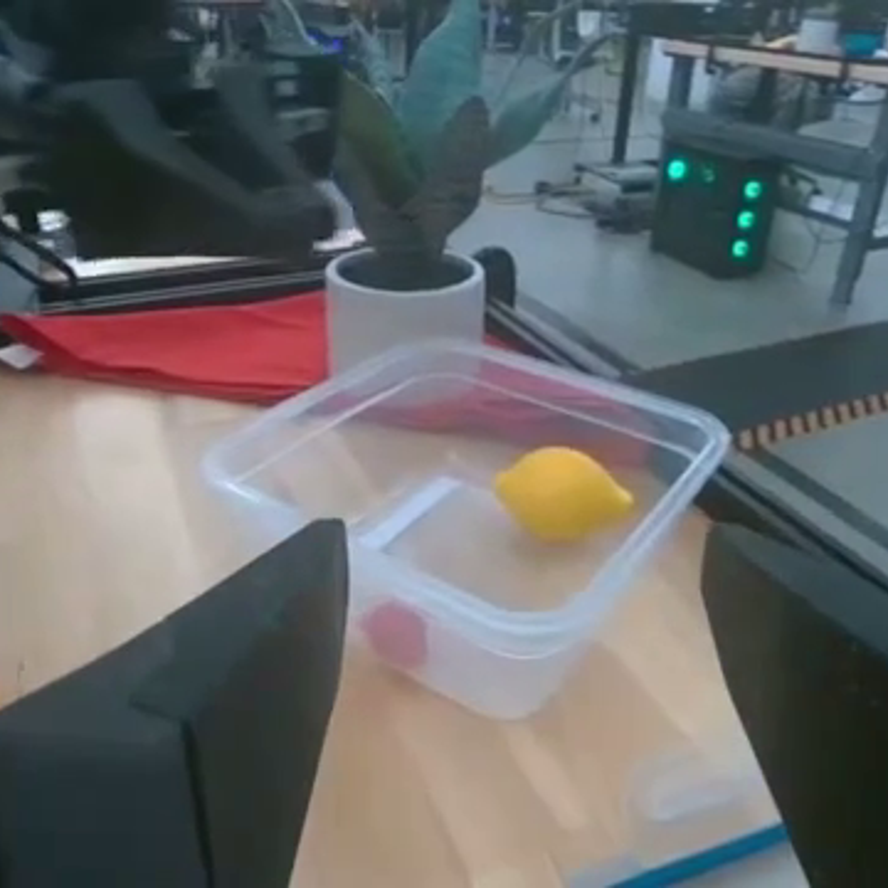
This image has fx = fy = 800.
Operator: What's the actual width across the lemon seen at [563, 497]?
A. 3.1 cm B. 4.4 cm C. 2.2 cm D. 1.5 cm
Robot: B
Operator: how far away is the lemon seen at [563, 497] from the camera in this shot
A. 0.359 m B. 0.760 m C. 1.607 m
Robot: A
